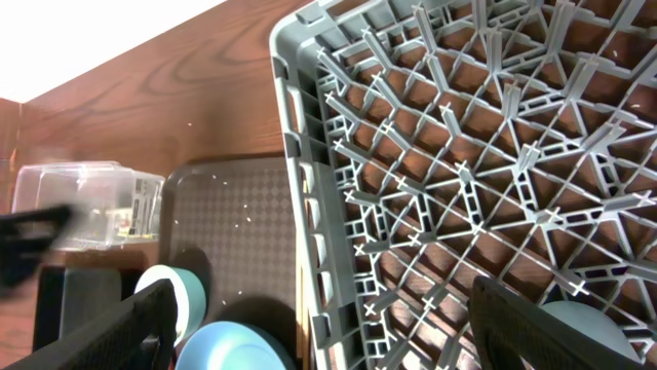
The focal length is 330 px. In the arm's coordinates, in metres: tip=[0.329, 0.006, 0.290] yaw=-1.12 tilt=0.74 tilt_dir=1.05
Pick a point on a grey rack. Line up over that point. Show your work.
Grey rack: at (350, 80)
Where the gripper would land: (451, 256)
Offset right in the picture ≈ -0.108 m
Offset up in the picture ≈ 0.212 m
Picture right, in the arm's axes = (cos(yaw), sin(yaw)) = (cos(-1.12), sin(-1.12)) = (0.436, -0.900)
Picture up, in the arm's axes = (-sin(yaw), cos(yaw)) = (0.900, 0.436)
Move = offset right × picture right + offset up × picture up = -0.108 × (0.436, -0.900) + 0.212 × (0.900, 0.436) = (0.144, 0.190) m
Target = tip + move = (0.329, 0.006) + (0.144, 0.190) = (0.473, 0.196) m
Distance to move = √(0.144² + 0.190²) = 0.238 m
Lined up to begin with (within 0.02 m)? 0.238 ≥ 0.02, so no
